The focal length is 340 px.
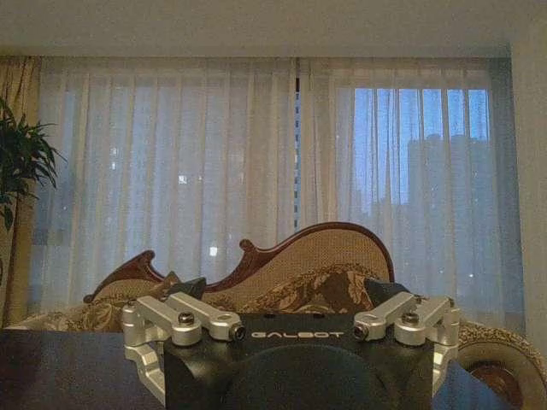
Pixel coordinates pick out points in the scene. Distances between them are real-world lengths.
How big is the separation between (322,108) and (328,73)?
28.3 centimetres

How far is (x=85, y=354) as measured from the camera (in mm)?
522

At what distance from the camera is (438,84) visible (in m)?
2.571

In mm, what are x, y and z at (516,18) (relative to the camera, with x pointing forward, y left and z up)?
(1871, -1389, 1064)

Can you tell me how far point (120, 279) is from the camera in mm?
1864

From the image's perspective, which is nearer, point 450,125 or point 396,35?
point 396,35

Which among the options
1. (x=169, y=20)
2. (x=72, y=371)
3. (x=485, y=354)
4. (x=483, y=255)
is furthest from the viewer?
(x=483, y=255)

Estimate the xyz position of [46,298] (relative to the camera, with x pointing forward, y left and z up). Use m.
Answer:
(2.517, 1.701, -0.699)

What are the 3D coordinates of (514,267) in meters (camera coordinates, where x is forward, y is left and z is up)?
(2.373, -1.756, -0.437)

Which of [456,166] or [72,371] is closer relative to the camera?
[72,371]

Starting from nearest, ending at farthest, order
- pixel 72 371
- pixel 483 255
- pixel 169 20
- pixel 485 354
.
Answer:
pixel 72 371 → pixel 485 354 → pixel 169 20 → pixel 483 255

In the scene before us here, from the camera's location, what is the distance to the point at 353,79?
2.616 m

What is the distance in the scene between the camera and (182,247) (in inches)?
100.01

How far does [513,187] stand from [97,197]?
3133mm

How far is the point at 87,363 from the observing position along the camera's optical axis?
0.487 m

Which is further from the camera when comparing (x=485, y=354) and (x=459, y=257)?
(x=459, y=257)

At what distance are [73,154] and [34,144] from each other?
29.09 inches

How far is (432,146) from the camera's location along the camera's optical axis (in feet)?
8.298

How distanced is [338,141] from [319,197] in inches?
18.35

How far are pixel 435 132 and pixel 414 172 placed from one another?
0.353m

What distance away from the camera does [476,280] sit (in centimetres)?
239.1

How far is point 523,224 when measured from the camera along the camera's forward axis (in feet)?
6.274

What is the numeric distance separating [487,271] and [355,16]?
195.6 cm
